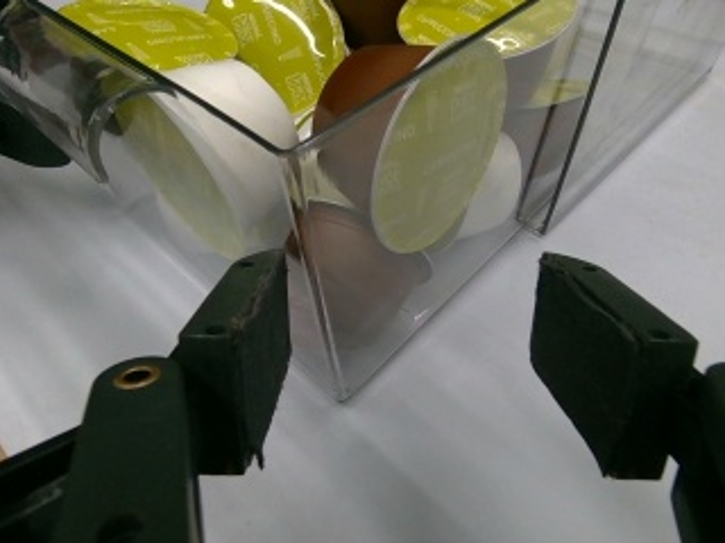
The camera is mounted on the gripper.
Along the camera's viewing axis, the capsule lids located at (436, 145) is 11.4cm out.
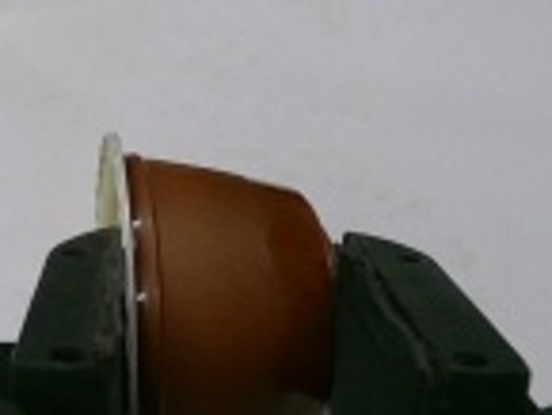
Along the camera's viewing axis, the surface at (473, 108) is 27.7cm out.
